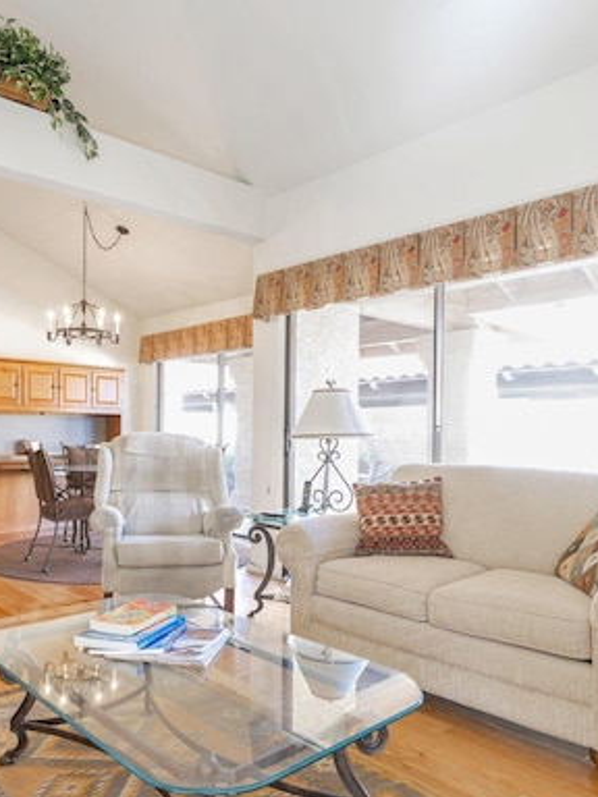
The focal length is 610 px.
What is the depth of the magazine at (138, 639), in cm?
190.5
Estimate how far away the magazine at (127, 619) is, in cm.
199.3
